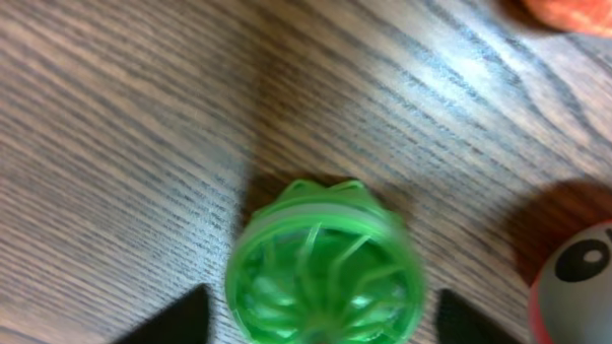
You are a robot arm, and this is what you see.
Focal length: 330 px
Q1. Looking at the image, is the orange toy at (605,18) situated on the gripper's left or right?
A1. right

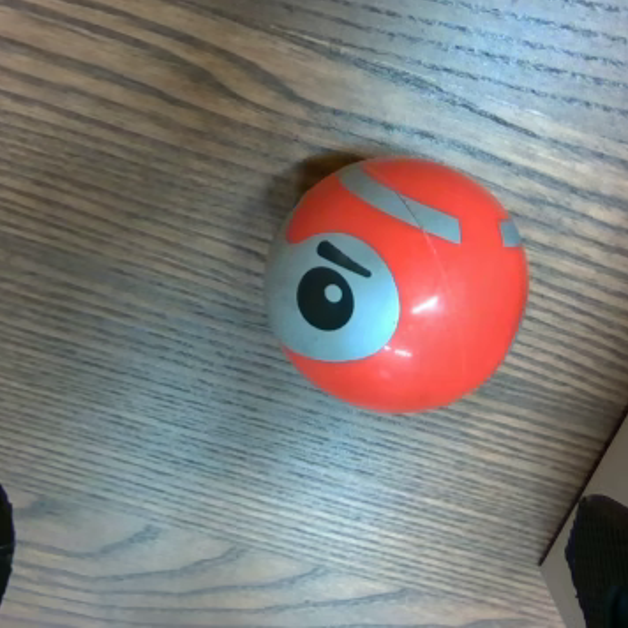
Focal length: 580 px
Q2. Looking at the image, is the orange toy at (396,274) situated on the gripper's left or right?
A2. right

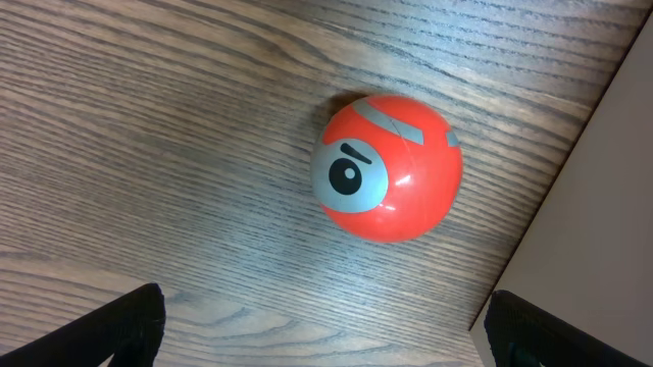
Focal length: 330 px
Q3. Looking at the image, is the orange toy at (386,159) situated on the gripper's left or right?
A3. right

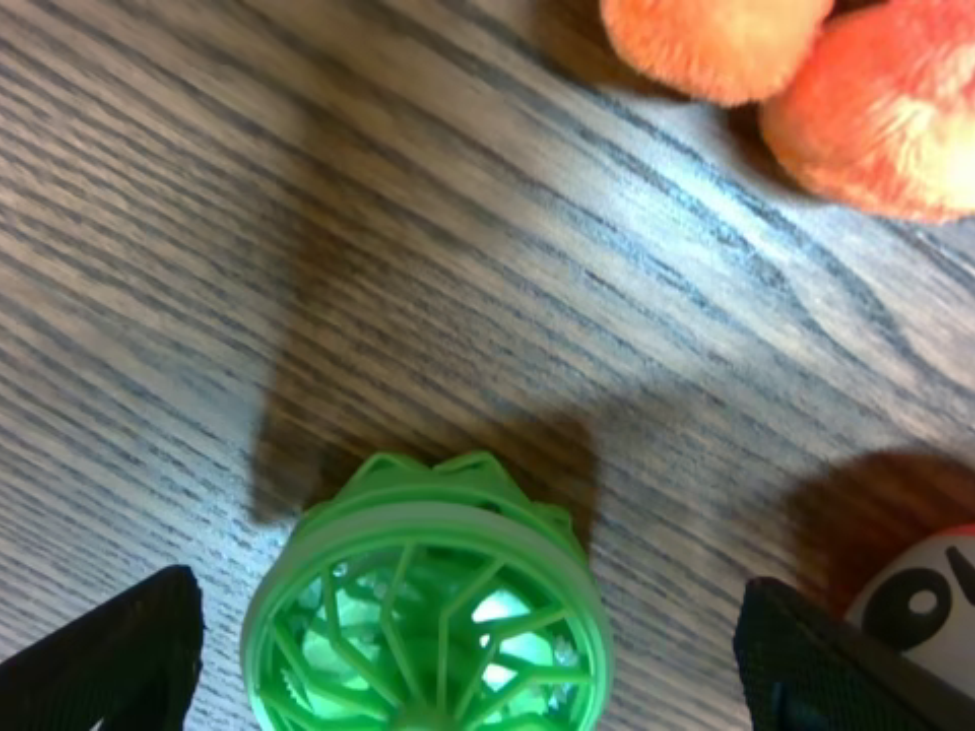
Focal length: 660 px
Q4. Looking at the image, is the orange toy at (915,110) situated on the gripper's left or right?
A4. right

